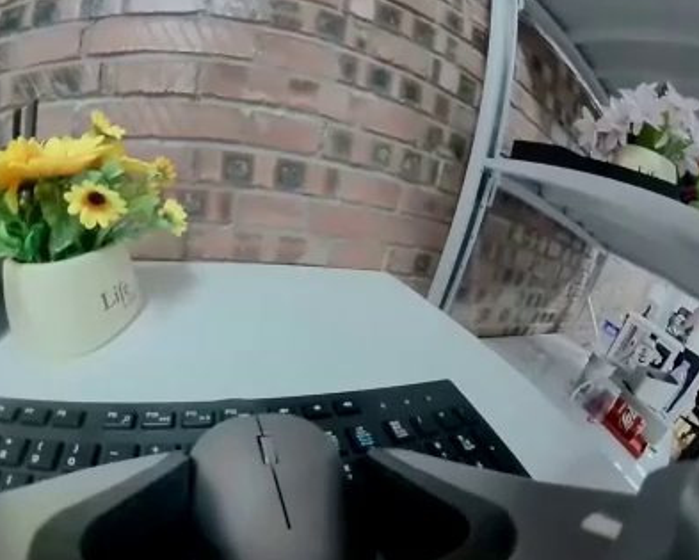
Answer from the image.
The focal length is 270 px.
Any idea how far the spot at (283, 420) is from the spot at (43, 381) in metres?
approximately 0.188 m
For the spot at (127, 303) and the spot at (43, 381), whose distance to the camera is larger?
the spot at (127, 303)
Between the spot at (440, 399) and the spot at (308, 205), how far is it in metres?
approximately 0.349 m
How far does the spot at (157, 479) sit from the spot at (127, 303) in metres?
approximately 0.204 m
